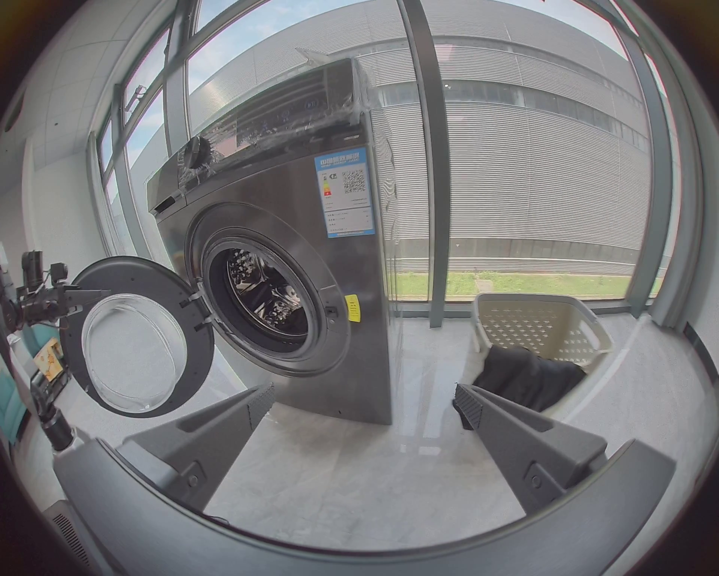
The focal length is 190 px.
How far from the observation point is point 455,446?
0.45 meters

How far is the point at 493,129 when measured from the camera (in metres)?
0.55

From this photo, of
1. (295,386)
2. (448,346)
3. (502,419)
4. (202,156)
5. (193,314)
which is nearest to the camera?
(502,419)

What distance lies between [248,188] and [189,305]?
0.37 metres

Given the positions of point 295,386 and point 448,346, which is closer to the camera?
point 295,386

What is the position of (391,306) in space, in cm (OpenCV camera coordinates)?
(5.8, 3.5, 35.6)

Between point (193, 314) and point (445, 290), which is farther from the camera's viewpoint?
point (445, 290)

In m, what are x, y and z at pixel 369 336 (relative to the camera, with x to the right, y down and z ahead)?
(0.018, 0.091, 0.353)

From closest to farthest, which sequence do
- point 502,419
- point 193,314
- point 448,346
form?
1. point 502,419
2. point 193,314
3. point 448,346

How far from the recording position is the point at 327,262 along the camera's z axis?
0.29 meters

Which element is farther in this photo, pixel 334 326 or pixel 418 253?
pixel 418 253

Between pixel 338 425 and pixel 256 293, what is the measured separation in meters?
0.55

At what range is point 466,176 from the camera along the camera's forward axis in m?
0.69

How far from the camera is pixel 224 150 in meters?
0.23

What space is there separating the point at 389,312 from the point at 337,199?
0.20 m

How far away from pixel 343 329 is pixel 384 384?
0.18m

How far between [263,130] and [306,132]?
0.226 feet

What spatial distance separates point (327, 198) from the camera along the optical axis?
24.4 cm

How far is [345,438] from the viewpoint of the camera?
20.88 inches

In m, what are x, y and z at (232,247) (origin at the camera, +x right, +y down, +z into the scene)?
(-0.246, -0.077, 0.332)

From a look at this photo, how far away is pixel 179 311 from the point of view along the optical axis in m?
0.39

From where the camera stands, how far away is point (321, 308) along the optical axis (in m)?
0.36

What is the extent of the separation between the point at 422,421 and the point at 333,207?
668 mm
